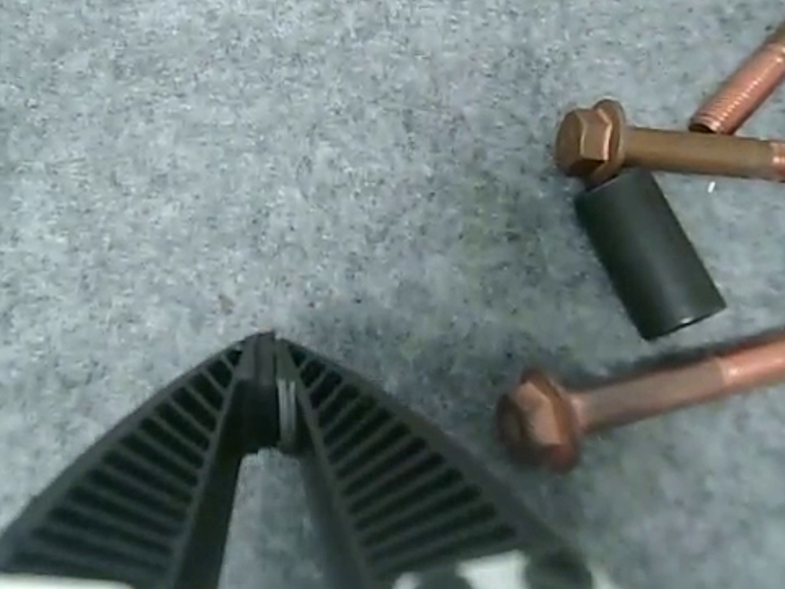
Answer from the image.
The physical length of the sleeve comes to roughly 0.034 m.
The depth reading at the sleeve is 0.157 m.
